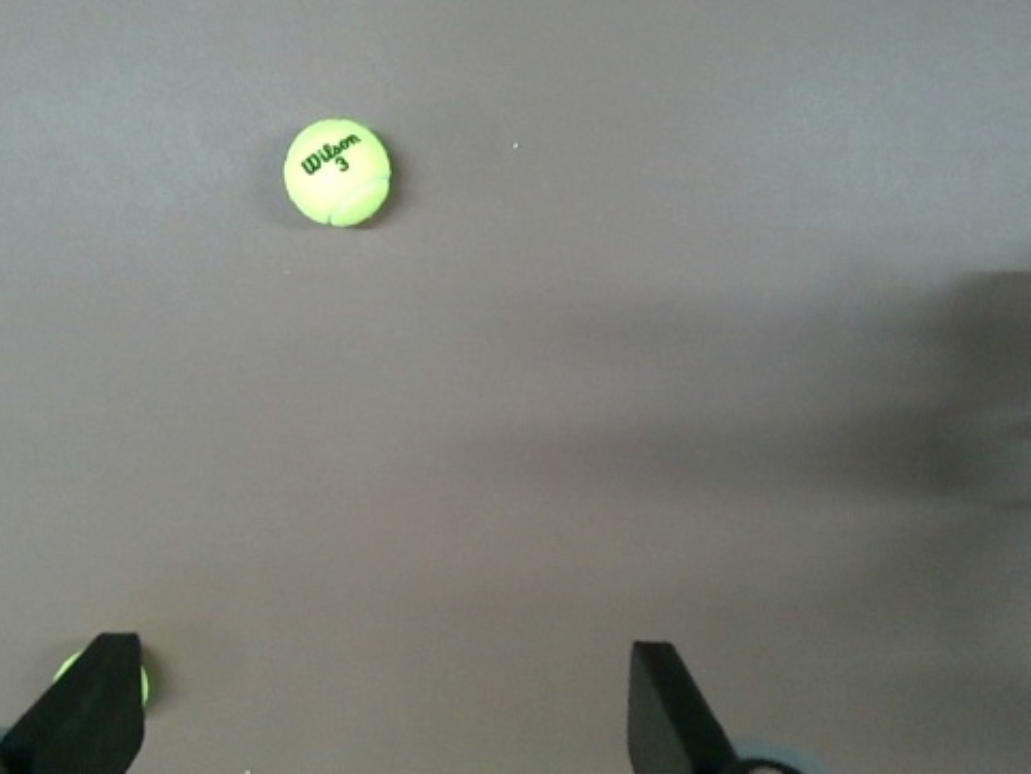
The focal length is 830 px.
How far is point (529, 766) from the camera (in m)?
0.669
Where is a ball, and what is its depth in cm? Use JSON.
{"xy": [339, 161], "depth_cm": 51.8}
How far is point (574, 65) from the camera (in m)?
0.567
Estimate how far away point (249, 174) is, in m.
0.579
